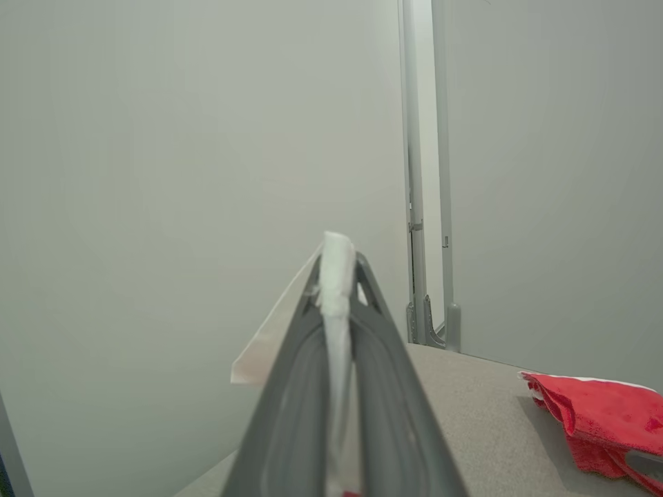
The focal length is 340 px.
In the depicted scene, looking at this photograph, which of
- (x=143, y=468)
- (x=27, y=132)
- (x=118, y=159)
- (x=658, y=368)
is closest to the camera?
(x=27, y=132)

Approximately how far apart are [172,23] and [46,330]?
488 mm

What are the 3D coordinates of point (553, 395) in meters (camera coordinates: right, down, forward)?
(0.236, 0.157, 0.348)

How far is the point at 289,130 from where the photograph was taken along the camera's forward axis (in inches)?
27.94

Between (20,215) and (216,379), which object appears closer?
(20,215)

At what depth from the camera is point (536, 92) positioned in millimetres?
729

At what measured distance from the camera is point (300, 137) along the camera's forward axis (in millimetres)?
733

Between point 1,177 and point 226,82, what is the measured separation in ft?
1.165

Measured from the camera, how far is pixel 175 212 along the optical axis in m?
0.569

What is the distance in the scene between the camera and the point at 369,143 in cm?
89.9

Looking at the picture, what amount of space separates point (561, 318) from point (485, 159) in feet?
1.458

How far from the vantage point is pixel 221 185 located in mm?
619

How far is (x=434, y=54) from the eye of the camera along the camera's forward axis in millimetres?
896

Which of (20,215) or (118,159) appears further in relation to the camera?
(118,159)

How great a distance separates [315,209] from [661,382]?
33.23 inches

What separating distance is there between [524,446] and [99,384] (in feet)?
1.875

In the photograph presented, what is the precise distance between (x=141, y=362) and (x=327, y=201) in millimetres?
485

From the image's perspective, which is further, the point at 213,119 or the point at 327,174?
the point at 327,174

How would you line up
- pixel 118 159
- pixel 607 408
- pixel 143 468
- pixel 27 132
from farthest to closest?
pixel 143 468 > pixel 118 159 > pixel 27 132 > pixel 607 408

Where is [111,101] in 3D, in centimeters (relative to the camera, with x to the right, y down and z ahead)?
(-31.5, -21.1, 48.8)

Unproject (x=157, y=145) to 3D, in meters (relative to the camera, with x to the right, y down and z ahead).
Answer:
(-0.272, -0.162, 0.537)

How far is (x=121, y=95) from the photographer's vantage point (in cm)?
49.5

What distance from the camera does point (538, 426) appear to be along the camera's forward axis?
0.377 meters
